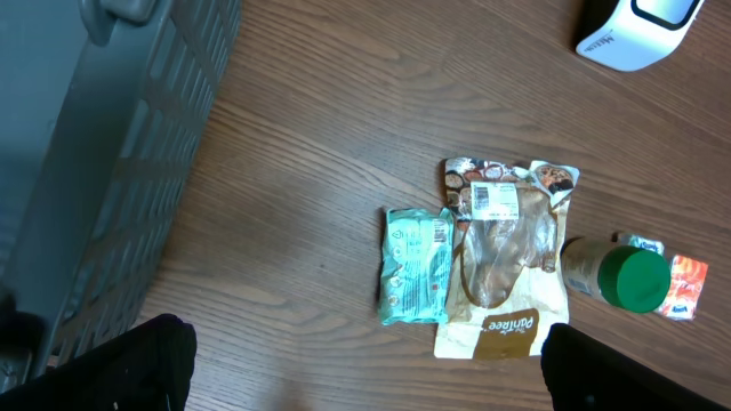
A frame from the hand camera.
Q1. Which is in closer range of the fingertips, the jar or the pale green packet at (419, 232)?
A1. the pale green packet

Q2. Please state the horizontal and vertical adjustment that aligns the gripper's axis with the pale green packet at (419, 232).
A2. right: 2.1 inches / down: 4.7 inches

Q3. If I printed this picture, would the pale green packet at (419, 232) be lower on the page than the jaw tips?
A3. no

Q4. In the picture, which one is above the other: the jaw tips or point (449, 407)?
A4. the jaw tips

